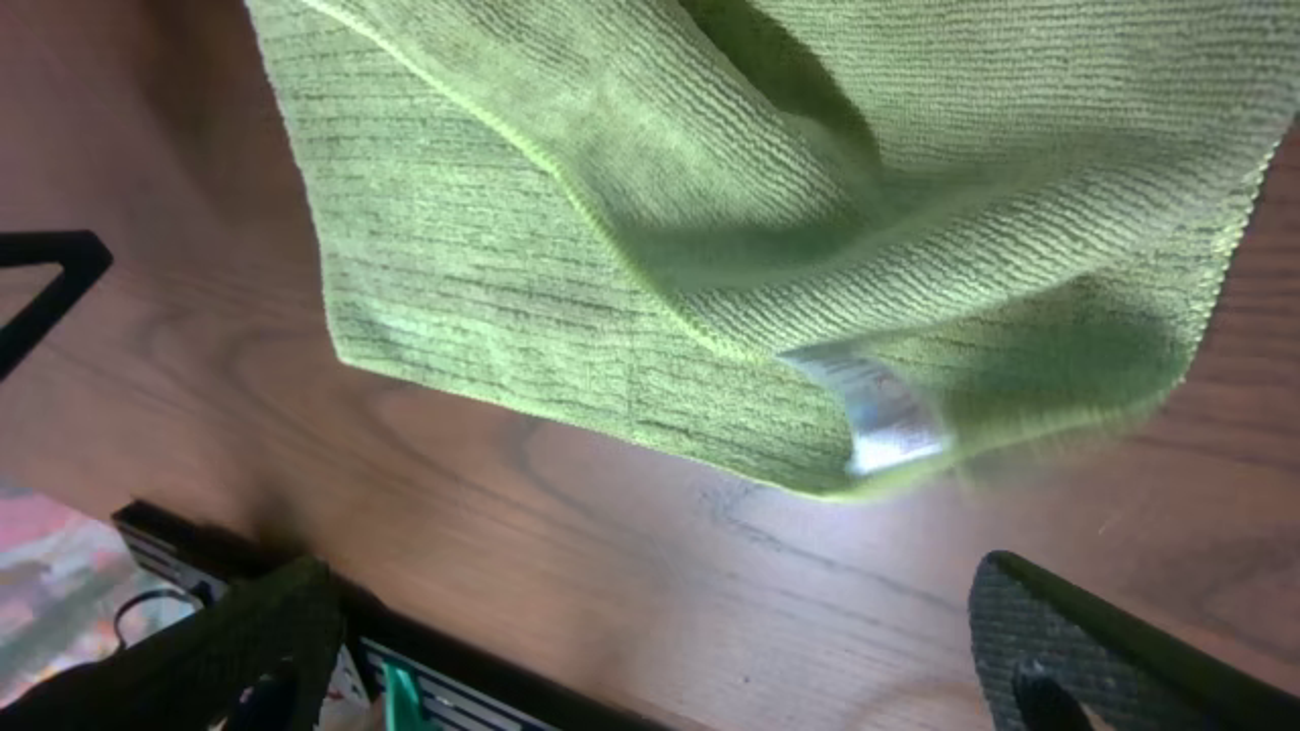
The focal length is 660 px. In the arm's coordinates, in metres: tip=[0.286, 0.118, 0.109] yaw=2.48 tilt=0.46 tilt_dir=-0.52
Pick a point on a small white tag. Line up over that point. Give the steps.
Small white tag: pixel (900, 435)
Where the gripper would land: (831, 305)
Error right in the picture ≈ 0.026 m
Error up in the picture ≈ -0.038 m
Picture right, in the arm's axes = (cos(yaw), sin(yaw)) = (cos(2.48), sin(2.48)) = (-0.789, 0.614)
Picture up, in the arm's axes = (-sin(yaw), cos(yaw)) = (-0.614, -0.789)
Move = error right * picture right + error up * picture up = 0.026 * (-0.789, 0.614) + (-0.038) * (-0.614, -0.789) = (0.003, 0.046) m
Target = tip + move = (0.286, 0.118) + (0.003, 0.046) = (0.289, 0.164) m
Distance to move = sqrt(0.003^2 + 0.046^2) = 0.046 m
Lined up before the move (within 0.02 m)? 0.046 >= 0.02, so no
